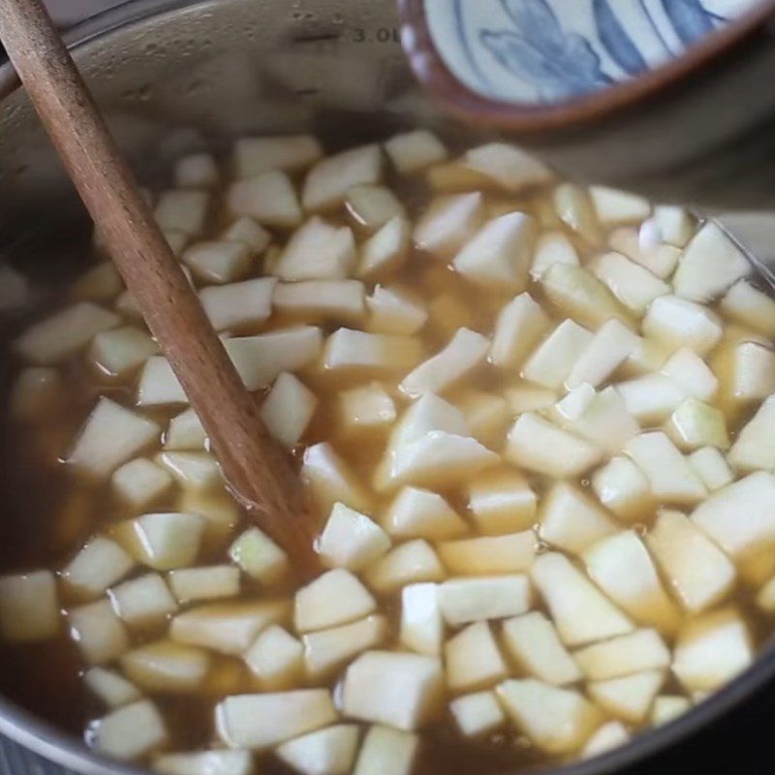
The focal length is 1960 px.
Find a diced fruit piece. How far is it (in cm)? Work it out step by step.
Pixel: (272, 717)
Edge pixels: (216, 727), (334, 707)
Apparent size = sqrt((334 - 216)^2 + (727 - 707)^2) = 120 px
True size: about 2.8 cm
Depth = focal length * true size / apparent size = 1960 * 2.8 / 120 = 45.7 cm
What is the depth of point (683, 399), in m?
0.515
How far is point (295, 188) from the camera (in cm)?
59.3
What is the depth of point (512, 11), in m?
0.445
